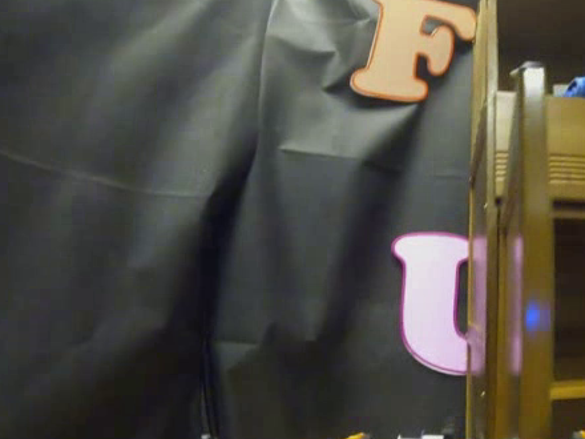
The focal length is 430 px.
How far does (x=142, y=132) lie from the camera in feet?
1.77

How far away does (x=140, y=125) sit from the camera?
1.763 ft

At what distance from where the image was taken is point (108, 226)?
1.604 feet

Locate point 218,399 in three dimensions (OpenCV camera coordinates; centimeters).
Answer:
(-13.8, 30.0, 60.4)

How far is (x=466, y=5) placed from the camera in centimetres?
82.9

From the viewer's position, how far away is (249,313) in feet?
2.11

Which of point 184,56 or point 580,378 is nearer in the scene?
point 580,378

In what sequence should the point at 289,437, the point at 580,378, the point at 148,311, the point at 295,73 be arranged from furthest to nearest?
1. the point at 295,73
2. the point at 289,437
3. the point at 148,311
4. the point at 580,378

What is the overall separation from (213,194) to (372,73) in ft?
1.44

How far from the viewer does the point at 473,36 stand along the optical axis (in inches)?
31.82

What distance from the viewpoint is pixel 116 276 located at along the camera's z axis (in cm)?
48.7

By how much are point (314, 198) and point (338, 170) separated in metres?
0.07

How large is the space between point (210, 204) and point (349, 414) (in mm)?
475

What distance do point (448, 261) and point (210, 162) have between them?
44.1 centimetres

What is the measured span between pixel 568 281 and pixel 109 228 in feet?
2.36

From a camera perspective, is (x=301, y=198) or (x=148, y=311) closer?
(x=148, y=311)

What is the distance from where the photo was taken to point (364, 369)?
0.71 metres

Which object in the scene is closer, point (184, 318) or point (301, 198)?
point (184, 318)

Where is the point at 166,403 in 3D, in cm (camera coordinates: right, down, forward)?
(-20.1, 27.2, 53.2)

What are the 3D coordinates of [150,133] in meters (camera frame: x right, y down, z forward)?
(-0.201, -0.127, 0.549)

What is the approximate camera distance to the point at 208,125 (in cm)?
61.9

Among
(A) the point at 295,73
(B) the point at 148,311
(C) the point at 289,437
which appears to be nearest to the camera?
(B) the point at 148,311

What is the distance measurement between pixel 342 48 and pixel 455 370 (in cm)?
75.8
